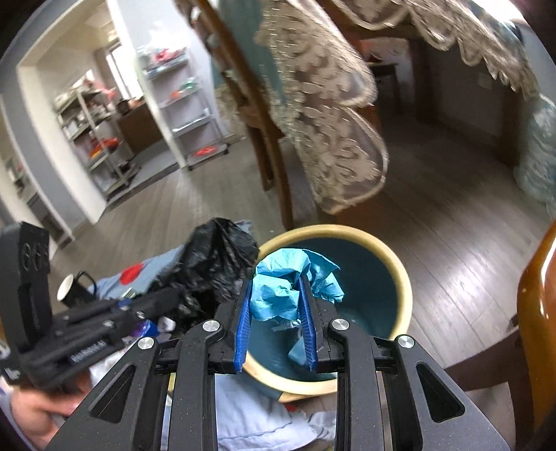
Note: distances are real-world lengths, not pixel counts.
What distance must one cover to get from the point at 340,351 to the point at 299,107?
264 mm

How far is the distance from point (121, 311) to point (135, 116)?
376.6 centimetres

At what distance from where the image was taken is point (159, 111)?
1324 millimetres

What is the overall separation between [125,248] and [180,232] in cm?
45.6

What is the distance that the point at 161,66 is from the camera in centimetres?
101.4

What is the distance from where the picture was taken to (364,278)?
35.6 cm

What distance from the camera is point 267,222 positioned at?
2.771 feet

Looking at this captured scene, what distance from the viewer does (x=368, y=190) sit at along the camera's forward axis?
0.937 feet

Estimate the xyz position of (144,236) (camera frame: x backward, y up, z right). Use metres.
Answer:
(-1.062, -0.058, -0.748)

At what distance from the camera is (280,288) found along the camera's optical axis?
105mm

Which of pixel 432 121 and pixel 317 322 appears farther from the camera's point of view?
pixel 432 121

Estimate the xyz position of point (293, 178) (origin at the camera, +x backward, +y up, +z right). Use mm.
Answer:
(-1021, 224, 72)

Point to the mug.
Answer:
(72, 289)

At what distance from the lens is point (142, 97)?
2.85 m

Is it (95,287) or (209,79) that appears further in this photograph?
(209,79)

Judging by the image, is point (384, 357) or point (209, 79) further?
point (209, 79)

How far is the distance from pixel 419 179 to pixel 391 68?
93.2 cm

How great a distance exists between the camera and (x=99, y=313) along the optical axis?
13.7cm
